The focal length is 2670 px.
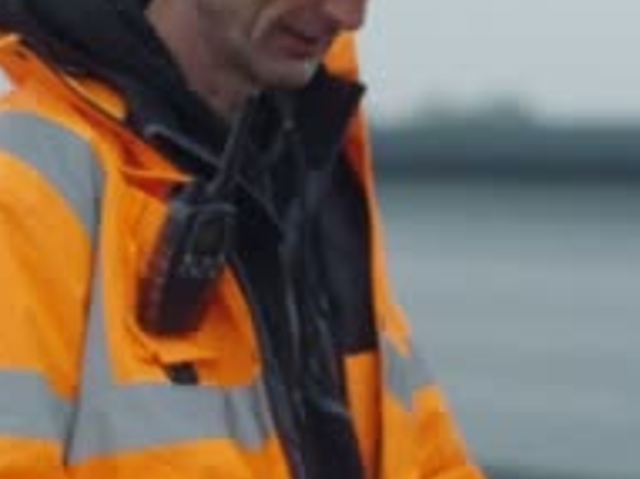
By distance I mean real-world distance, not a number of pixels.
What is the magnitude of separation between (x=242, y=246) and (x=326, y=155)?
0.79 ft

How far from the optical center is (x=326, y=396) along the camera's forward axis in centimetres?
300

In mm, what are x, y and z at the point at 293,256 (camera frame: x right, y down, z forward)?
(-30, 19, 3033)

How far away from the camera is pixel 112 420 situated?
2.74 meters

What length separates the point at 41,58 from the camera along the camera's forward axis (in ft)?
9.52

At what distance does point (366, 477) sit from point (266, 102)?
444 millimetres

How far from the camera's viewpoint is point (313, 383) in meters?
2.99

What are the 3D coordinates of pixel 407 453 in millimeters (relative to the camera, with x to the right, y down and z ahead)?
(102, 250, 3122)

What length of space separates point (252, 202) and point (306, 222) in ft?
0.56

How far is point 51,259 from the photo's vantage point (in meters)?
2.75

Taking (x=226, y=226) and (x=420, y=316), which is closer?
(x=226, y=226)

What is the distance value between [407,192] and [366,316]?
1600 centimetres

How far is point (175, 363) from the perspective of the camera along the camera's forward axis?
2796 millimetres

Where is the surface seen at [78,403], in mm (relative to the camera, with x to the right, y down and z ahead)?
(-244, 167, 2757)

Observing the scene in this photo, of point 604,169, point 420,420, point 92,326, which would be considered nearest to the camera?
point 92,326

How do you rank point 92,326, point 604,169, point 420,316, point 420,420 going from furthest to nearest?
point 604,169, point 420,316, point 420,420, point 92,326

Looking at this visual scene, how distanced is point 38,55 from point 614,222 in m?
13.8

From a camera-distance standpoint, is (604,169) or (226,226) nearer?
(226,226)

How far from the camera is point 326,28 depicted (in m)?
2.91

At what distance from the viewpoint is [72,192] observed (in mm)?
2796

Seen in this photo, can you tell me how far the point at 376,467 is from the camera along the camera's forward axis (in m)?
3.10

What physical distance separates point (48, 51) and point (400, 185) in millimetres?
16539

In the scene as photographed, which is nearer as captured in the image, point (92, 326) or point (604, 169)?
point (92, 326)
